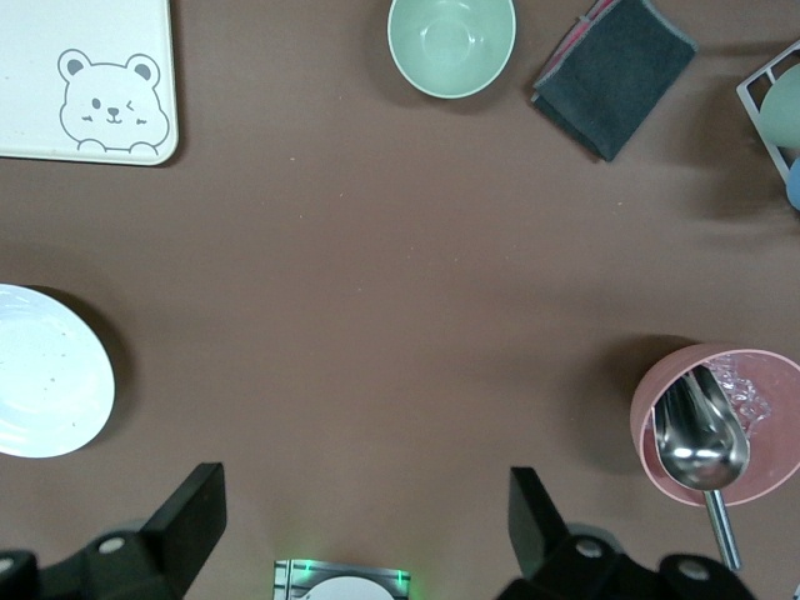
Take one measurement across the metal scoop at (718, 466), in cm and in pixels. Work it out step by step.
Physical size ≈ 7.9 cm
Edge pixels: (684, 485), (748, 451)
Apparent size = √((748 − 684)² + (485 − 451)²) = 72 px
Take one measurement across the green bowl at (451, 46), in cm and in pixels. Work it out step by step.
Physical size ≈ 11.7 cm
Edge pixels: (390, 49), (511, 49)
Apparent size = 511 − 390 = 121 px
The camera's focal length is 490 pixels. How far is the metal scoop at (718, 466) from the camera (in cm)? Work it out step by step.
Distance = focal length × physical size ÷ apparent size = 490 × 7.9 ÷ 72 = 53.8 cm
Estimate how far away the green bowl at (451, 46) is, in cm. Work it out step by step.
Distance = focal length × physical size ÷ apparent size = 490 × 11.7 ÷ 121 = 47.4 cm
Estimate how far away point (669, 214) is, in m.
0.552
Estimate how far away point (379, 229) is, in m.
0.556
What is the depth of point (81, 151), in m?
0.527
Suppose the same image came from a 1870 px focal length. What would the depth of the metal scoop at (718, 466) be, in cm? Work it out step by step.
Distance = focal length × physical size ÷ apparent size = 1870 × 7.9 ÷ 72 = 205.2 cm
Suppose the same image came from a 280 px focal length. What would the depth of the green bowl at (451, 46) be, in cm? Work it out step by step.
Distance = focal length × physical size ÷ apparent size = 280 × 11.7 ÷ 121 = 27.1 cm
